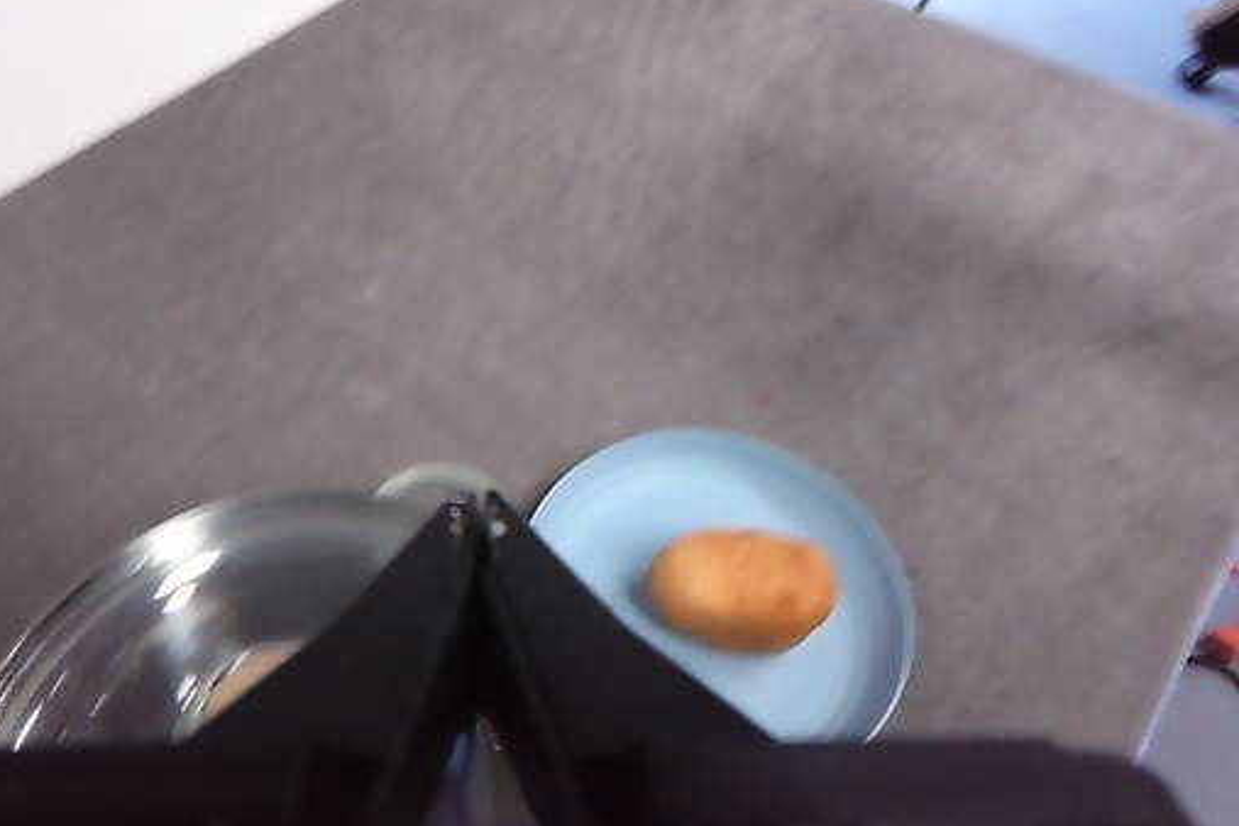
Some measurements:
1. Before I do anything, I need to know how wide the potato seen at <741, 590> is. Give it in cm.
5.9cm
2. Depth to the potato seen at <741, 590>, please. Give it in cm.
53.9cm
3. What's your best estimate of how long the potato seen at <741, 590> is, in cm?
9.5cm
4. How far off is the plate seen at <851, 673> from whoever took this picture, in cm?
55.3cm
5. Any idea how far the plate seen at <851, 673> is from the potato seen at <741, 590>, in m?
0.074m
